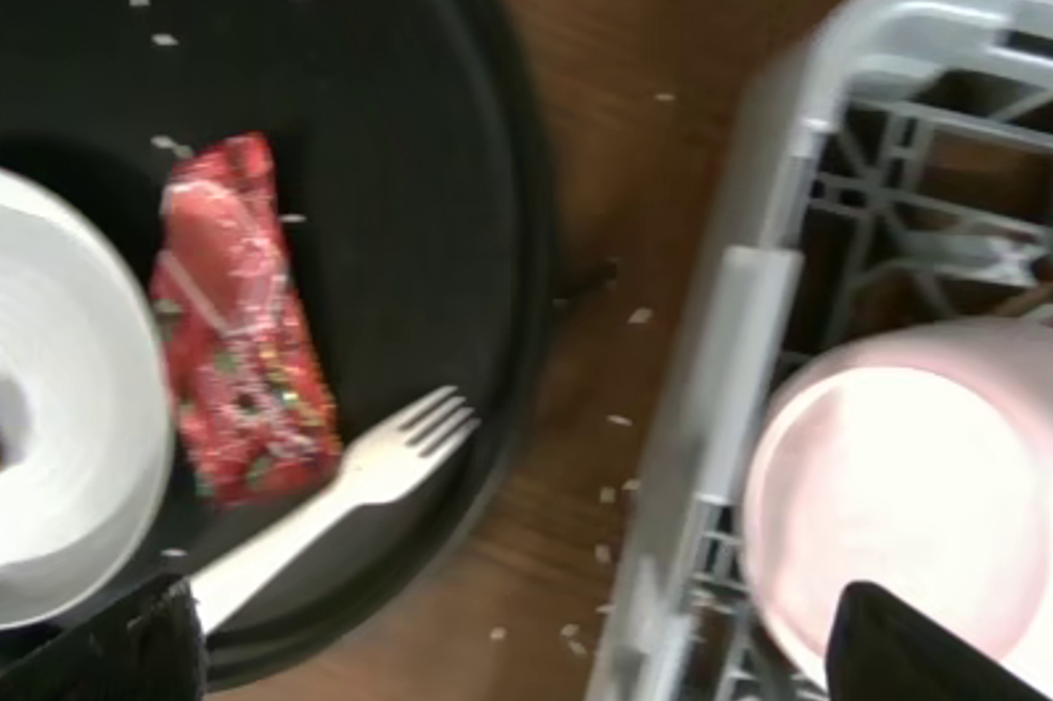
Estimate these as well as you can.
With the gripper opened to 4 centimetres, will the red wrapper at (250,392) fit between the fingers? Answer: no
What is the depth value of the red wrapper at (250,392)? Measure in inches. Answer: 12.8 inches
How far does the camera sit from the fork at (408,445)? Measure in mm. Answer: 321 millimetres
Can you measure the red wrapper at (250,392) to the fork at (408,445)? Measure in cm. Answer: 6.4 centimetres
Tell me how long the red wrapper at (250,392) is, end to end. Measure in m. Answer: 0.130 metres
